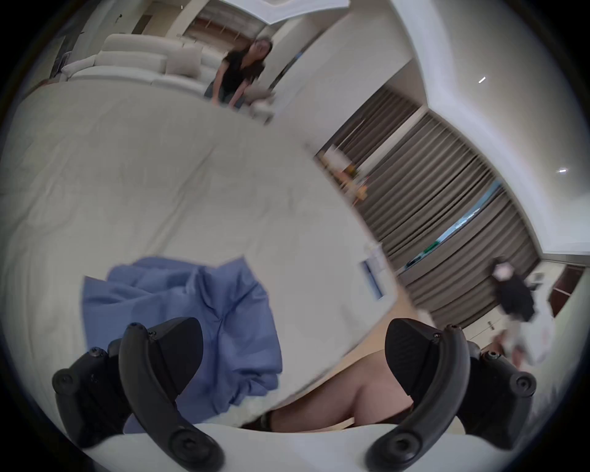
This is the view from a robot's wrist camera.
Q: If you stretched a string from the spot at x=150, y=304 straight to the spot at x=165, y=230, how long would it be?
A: 11.3 cm
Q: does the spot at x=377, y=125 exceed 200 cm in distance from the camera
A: yes
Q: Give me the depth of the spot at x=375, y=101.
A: 282.0 cm
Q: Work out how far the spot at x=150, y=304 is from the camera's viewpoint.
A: 14.1 cm
